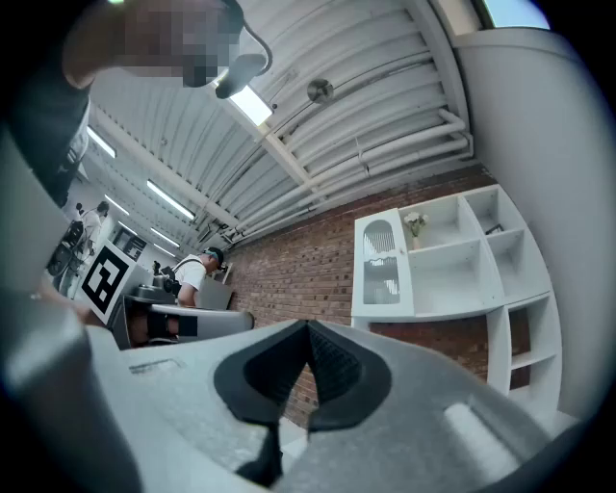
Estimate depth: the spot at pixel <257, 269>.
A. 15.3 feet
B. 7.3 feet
B
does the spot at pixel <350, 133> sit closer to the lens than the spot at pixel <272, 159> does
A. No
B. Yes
B
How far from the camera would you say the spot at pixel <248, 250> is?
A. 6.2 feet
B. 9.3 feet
B
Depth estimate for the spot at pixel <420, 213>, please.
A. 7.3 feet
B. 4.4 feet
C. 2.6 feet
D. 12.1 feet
C
